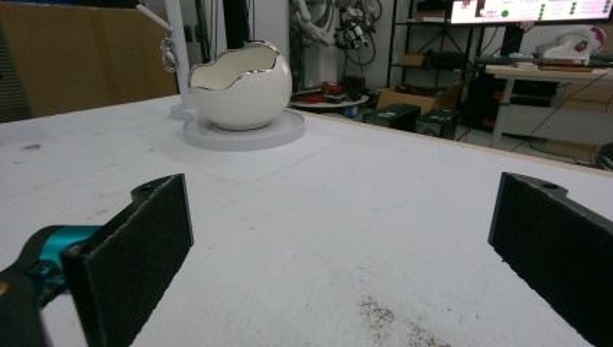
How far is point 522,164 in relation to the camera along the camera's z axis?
0.33 metres

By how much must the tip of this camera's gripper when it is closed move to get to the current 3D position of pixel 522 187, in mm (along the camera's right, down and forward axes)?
(50, -3, -28)

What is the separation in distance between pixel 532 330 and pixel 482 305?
23 mm

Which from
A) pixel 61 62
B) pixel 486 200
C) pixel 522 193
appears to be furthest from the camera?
pixel 61 62

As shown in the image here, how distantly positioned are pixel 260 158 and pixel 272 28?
247.5cm

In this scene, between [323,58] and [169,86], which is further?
[323,58]

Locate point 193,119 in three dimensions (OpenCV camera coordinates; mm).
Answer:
(-165, -78, 456)

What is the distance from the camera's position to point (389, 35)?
3203 mm

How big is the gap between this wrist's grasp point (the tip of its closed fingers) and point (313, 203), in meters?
0.15

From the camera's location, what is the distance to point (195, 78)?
1.359 ft

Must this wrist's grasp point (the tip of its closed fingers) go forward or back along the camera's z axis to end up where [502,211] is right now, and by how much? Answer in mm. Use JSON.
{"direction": "back", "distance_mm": 20}

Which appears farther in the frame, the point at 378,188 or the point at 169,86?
the point at 169,86

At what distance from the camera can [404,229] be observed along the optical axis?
0.746 ft

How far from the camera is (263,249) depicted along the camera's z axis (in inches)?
8.21

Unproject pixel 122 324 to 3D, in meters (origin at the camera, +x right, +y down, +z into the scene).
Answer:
(-0.036, 0.030, 0.061)

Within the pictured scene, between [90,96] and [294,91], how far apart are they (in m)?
1.89

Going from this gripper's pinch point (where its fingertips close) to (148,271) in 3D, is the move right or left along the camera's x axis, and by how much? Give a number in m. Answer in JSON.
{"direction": "left", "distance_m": 0.045}

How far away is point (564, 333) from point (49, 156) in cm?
48.3

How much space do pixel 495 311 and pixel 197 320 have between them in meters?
0.15

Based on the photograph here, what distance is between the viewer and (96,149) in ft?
1.27

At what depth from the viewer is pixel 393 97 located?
2.54 metres

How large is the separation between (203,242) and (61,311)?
82 millimetres

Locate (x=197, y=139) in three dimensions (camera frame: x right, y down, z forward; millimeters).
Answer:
(-134, -41, 388)

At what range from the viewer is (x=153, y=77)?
2.01 metres

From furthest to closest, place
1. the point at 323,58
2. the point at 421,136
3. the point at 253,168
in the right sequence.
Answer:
the point at 323,58, the point at 421,136, the point at 253,168

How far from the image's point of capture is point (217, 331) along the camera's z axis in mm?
152
